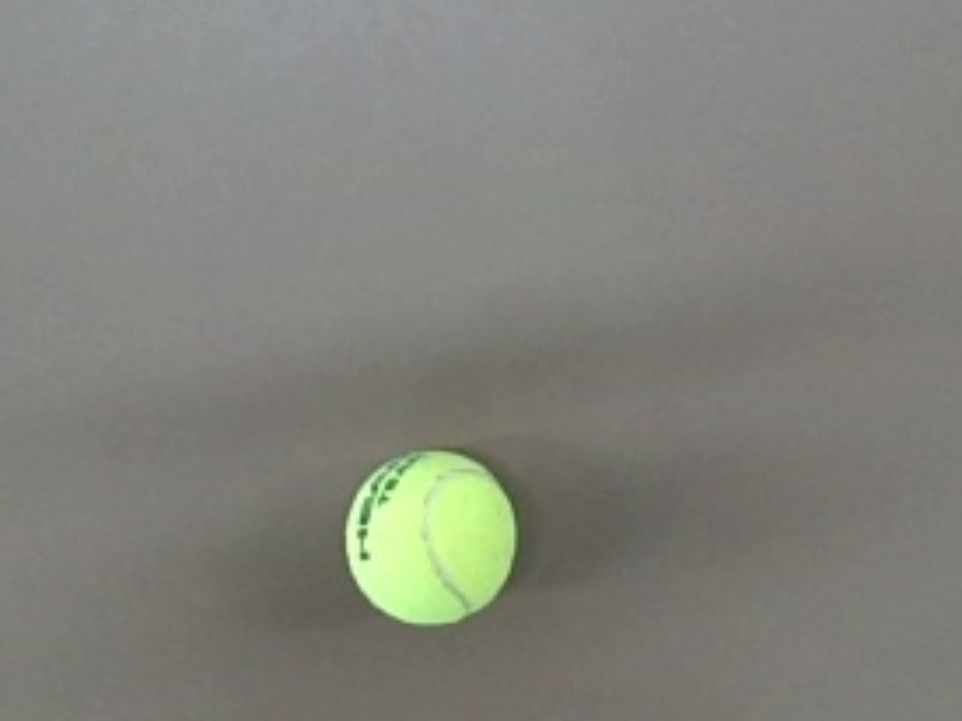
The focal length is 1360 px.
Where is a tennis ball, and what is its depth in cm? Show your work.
Position in the image: (435, 519)
Edges: (432, 453), (432, 624)
Size in the image = 624 - 453 = 171 px
Actual size ≈ 6.4 cm
Depth = focal length * actual size / size in the image = 1360 * 6.4 / 171 = 50.9 cm
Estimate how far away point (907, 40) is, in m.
0.526
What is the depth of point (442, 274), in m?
0.538
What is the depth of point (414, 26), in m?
0.521
